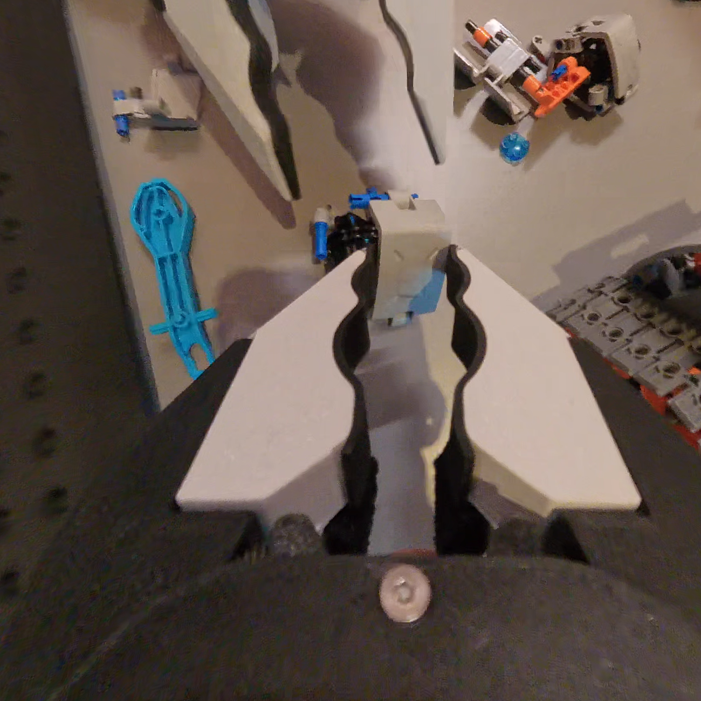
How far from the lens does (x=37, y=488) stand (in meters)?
0.193

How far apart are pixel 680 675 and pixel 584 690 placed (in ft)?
0.033

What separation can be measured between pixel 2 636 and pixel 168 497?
169 millimetres

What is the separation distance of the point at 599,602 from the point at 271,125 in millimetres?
143

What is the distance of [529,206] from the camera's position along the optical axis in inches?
8.54

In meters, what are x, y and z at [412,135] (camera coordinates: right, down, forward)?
(0.034, -0.120, 0.222)

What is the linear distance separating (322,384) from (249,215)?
0.533 feet

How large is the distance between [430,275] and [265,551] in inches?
3.87

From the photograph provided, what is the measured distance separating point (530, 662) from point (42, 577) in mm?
59

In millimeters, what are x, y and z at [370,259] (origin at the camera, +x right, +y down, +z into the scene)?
(6, -27, 123)

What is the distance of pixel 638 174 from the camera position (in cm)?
21.6

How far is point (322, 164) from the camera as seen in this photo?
0.222 meters

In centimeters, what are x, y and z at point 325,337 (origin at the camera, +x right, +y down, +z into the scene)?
(-0.5, -0.4, 9.5)

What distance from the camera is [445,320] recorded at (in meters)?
0.214

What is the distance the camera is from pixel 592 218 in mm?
215

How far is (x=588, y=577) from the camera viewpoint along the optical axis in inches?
2.04

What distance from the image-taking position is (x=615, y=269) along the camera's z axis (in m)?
0.212

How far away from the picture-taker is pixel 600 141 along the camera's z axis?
218 mm
